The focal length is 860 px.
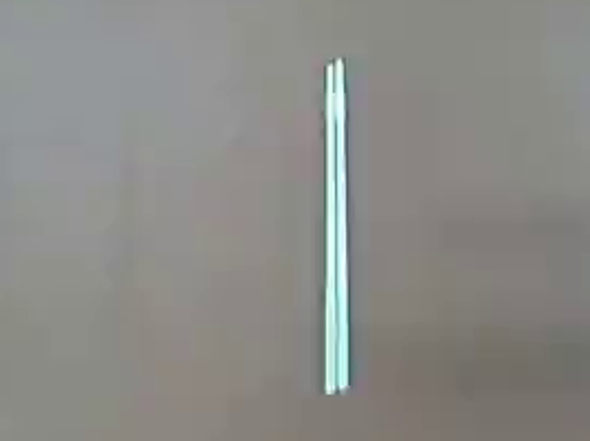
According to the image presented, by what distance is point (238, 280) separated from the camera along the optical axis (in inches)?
23.71

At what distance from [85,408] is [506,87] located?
371mm

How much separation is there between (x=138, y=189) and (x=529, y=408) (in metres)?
0.317

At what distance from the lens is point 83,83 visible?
592 mm

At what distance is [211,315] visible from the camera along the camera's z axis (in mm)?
604

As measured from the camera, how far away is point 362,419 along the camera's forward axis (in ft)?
2.001

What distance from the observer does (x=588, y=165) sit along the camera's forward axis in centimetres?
59.5

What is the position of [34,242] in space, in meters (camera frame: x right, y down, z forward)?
(-0.181, 0.016, 0.601)

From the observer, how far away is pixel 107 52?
0.590 m

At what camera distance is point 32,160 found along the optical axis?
0.596 meters

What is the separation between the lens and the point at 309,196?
0.598 meters

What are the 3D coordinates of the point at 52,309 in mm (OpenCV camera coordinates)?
(-171, 63, 604)

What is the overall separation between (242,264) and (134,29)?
17.4 centimetres

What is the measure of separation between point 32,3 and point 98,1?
0.146 feet

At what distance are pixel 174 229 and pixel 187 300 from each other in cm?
5.1

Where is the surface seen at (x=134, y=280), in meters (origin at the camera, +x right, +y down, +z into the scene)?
(-0.112, 0.043, 0.603)

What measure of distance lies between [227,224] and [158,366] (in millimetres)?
113

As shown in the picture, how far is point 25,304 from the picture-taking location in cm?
60.4
